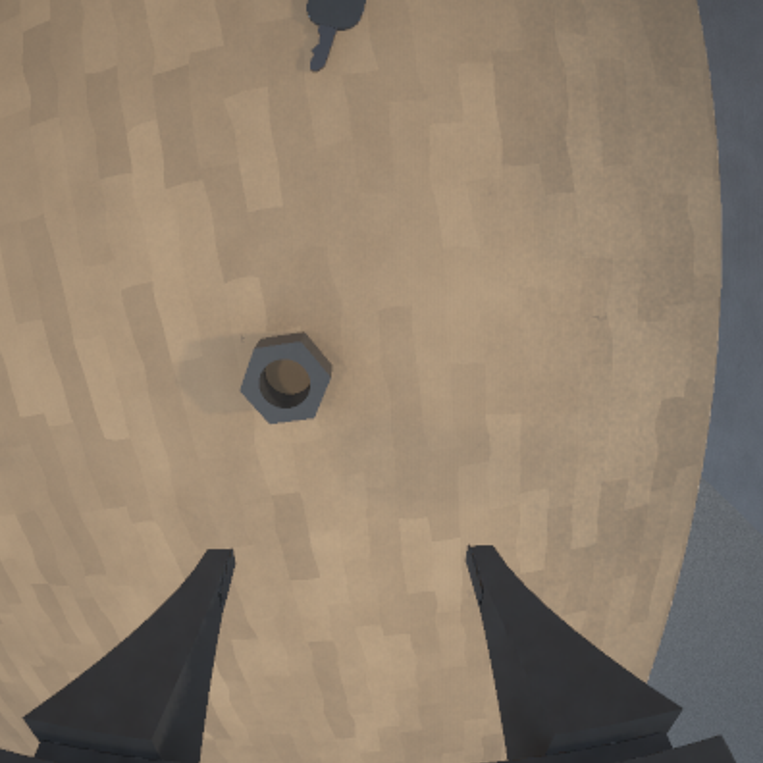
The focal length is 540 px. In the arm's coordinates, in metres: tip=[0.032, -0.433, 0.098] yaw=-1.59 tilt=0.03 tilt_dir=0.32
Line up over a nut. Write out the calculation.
Nut: pixel (286, 401)
Going straight down, the gripper lands at: (350, 421)
Offset right in the picture ≈ -0.026 m
Offset up in the picture ≈ 0.012 m
Picture right, in the arm's axes = (cos(yaw), sin(yaw)) = (cos(-1.59), sin(-1.59)) = (-0.019, -1.000)
Picture up, in the arm's axes = (-sin(yaw), cos(yaw)) = (1.000, -0.019)
Move = offset right · picture right + offset up · picture up = -0.026 · (-0.019, -1.000) + 0.012 · (1.000, -0.019) = (0.012, 0.026) m
Target = tip + move = (0.032, -0.433) + (0.012, 0.026) = (0.044, -0.407) m
Distance to move = √(0.012² + 0.026²) = 0.029 m
Lined up to begin with (within 0.02 m)? 0.029 ≥ 0.02, so no
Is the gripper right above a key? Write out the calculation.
Key: pixel (332, 14)
Going straight down, the gripper lands at: (350, 421)
Offset right in the picture ≈ -0.005 m
Offset up in the picture ≈ 0.171 m
Picture right, in the arm's axes = (cos(yaw), sin(yaw)) = (cos(-1.59), sin(-1.59)) = (-0.019, -1.000)
Picture up, in the arm's axes = (-sin(yaw), cos(yaw)) = (1.000, -0.019)
Move = offset right · picture right + offset up · picture up = -0.005 · (-0.019, -1.000) + 0.171 · (1.000, -0.019) = (0.171, 0.002) m
Target = tip + move = (0.032, -0.433) + (0.171, 0.002) = (0.203, -0.431) m
Distance to move = √(0.171² + 0.002²) = 0.171 m
Lined up (within 0.02 m)? 0.171 ≥ 0.02, so no
